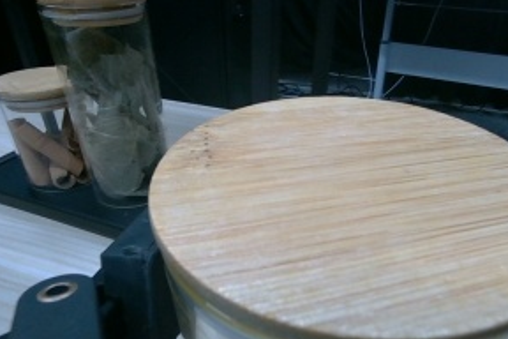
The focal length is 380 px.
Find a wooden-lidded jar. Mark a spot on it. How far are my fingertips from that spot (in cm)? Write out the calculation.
Where the fingertips would meet: pixel (326, 205), depth ≈ 11.2 cm
Wooden-lidded jar: pixel (27, 92), depth ≈ 27.3 cm
Forward = object depth - fingertip depth = 27.3 - 11.2 = 16.1 cm
Right of the fingertips ≈ -20.1 cm
Down from the fingertips ≈ -7.1 cm
Total distance = √(forward² + right² + down²) = √(16.1² + (-20.1)² + (-7.1)²) = 26.7 cm
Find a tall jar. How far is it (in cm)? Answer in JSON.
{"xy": [94, 23], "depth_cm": 23.4}
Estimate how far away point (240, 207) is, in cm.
7.2
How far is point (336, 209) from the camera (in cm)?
7.2
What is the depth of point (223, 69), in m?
1.72
